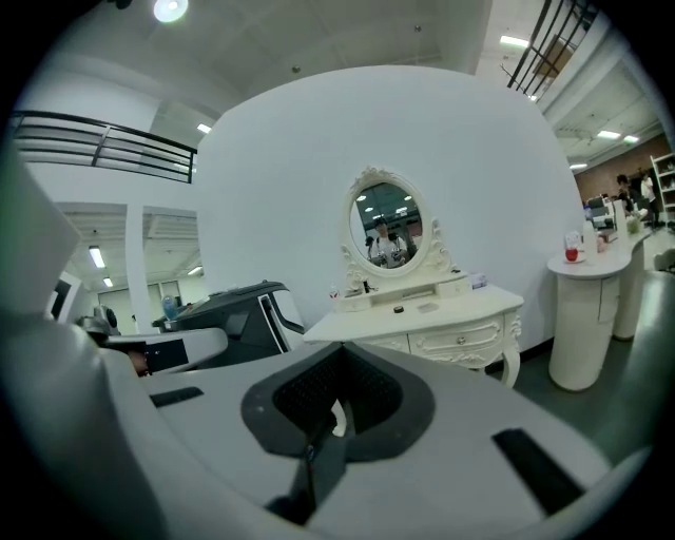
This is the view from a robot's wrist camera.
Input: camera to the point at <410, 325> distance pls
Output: about 579 mm
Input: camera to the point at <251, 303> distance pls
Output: about 712 mm
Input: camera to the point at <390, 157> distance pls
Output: about 677 mm
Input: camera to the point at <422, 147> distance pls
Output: about 618 mm
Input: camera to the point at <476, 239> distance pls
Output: about 566 mm
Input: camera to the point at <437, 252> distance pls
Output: about 647 mm
